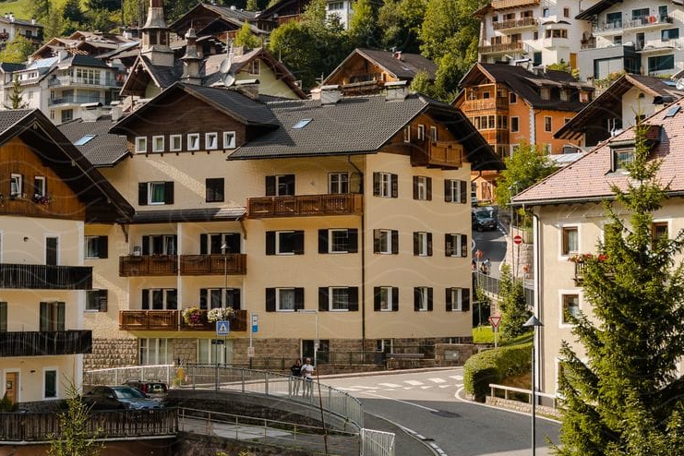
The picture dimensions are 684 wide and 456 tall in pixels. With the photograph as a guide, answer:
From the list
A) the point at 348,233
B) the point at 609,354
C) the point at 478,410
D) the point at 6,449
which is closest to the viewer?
the point at 609,354

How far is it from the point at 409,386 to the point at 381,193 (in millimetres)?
11680

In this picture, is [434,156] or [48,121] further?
[434,156]

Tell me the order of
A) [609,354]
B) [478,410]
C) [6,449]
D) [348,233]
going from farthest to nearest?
[348,233] → [478,410] → [6,449] → [609,354]

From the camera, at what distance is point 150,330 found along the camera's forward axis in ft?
237

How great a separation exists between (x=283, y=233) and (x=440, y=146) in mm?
8954

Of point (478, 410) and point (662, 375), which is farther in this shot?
point (478, 410)

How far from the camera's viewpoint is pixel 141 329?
238 ft

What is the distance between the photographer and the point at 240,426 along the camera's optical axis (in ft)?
162

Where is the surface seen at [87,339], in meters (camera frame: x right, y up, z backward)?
(-9.33, -4.06, -54.86)

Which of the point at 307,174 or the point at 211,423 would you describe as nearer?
the point at 211,423

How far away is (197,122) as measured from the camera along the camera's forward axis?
2893 inches

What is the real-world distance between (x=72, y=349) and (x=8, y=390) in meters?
2.64

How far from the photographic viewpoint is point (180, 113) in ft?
243

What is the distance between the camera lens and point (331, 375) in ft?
217

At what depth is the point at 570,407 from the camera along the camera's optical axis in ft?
96.3

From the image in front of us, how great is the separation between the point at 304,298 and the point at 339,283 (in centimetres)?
199

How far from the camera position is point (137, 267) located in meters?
72.9

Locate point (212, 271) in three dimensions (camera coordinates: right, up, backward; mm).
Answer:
(-6140, -2071, -71139)

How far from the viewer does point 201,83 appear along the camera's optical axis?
77.0 metres

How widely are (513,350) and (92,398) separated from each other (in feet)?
52.7

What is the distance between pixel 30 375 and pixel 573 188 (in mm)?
20810

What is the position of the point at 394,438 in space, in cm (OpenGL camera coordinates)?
(158, -637, -4620)
